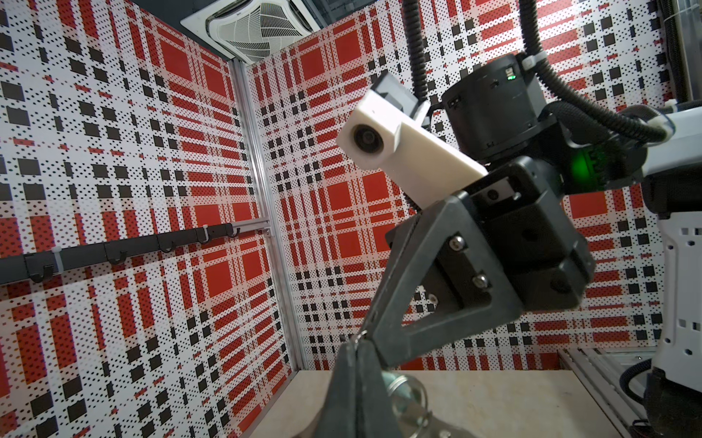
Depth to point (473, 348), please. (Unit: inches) ~26.2 in
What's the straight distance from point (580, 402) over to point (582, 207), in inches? ~14.8 in
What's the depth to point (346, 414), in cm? ~6.2 cm
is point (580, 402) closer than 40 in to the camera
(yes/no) Yes
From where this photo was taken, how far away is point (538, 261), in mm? ~121 mm
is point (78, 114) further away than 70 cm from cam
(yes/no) No
